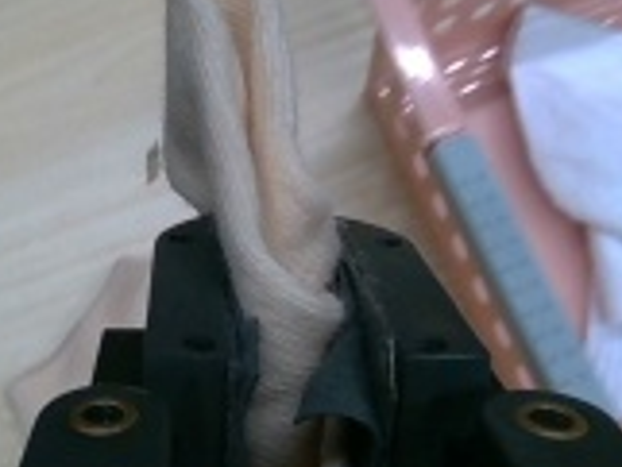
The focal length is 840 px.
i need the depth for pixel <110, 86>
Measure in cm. About 30.9 cm from the camera.
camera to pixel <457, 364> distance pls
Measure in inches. It's about 3.2 in away.
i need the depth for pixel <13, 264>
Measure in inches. Approximately 11.3 in.
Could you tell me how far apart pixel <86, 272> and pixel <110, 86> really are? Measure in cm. Around 7.2 cm.
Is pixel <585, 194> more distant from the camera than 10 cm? Yes.
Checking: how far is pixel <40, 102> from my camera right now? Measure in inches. 12.0 in or so.
